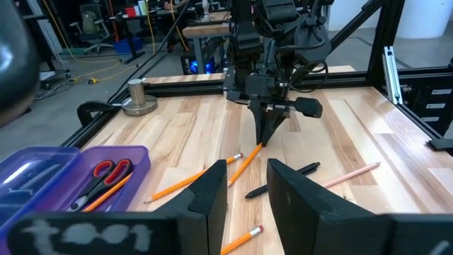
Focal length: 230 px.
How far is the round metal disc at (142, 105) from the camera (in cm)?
60.9
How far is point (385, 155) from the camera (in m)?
0.403
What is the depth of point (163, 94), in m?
0.715
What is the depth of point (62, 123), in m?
2.363
